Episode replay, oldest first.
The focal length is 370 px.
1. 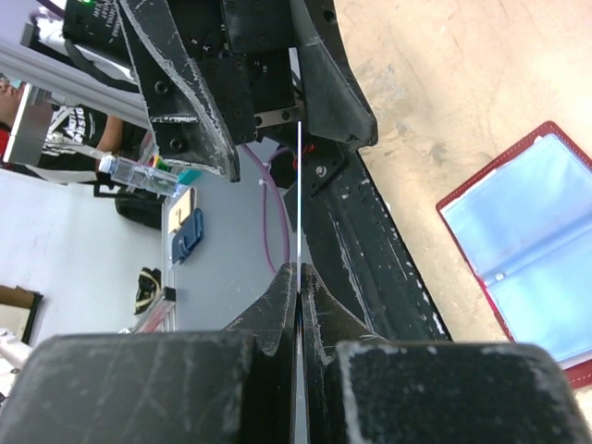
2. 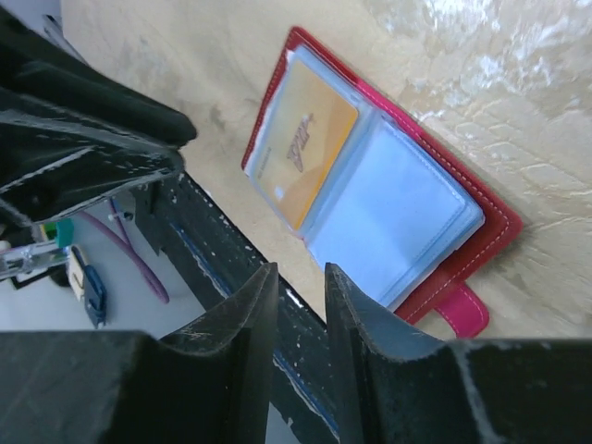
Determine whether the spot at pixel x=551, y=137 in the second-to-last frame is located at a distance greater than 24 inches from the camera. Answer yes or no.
no
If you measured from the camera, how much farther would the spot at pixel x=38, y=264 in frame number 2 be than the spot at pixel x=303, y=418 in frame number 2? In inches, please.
19.6
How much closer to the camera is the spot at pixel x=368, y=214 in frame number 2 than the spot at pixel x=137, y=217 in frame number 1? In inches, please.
100.3
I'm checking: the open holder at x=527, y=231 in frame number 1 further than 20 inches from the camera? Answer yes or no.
no
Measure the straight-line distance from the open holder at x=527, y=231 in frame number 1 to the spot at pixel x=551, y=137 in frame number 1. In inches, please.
2.7
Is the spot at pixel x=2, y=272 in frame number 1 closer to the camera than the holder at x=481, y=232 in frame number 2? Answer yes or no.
no
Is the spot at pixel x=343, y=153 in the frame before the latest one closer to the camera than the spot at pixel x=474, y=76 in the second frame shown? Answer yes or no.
no
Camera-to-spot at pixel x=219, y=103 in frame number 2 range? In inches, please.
10.8
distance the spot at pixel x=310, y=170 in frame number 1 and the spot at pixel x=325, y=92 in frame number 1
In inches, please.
10.6
